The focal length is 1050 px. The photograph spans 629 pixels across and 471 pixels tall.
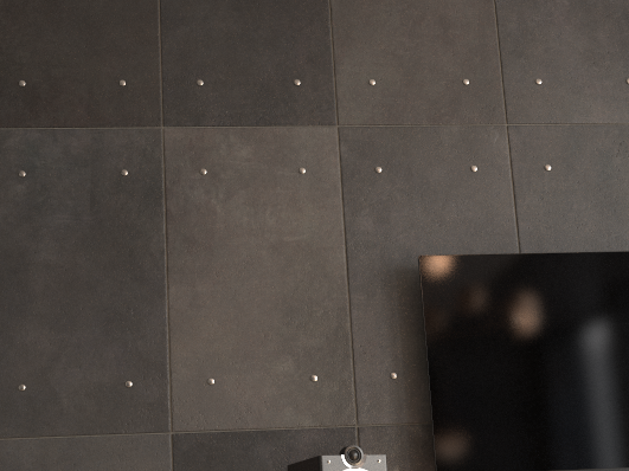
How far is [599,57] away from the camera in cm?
379

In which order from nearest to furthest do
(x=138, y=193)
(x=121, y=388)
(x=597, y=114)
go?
(x=121, y=388)
(x=138, y=193)
(x=597, y=114)

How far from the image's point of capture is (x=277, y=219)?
345 cm

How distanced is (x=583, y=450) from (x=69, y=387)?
1617 millimetres

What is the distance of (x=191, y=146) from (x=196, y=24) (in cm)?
44

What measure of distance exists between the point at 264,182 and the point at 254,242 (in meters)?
0.21

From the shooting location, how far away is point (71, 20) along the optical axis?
358 centimetres

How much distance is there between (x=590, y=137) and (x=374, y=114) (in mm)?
751

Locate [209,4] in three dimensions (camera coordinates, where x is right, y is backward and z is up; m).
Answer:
(-0.36, -3.67, 0.78)

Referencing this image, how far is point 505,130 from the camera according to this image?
3.66m

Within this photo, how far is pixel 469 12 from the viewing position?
3781 mm

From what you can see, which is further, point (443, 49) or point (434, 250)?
point (443, 49)

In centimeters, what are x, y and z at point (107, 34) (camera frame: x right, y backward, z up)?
(-70, -358, 67)

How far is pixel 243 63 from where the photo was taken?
3.61 meters

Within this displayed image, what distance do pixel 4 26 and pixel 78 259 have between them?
847mm

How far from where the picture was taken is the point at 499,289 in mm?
3383

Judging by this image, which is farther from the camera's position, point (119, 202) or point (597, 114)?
point (597, 114)

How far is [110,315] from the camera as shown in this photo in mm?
3282

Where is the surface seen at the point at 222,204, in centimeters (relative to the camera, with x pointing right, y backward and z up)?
(-30, -345, 10)

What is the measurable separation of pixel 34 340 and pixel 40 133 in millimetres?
693

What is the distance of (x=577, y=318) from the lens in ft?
11.1

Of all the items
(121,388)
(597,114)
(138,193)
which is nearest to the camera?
(121,388)
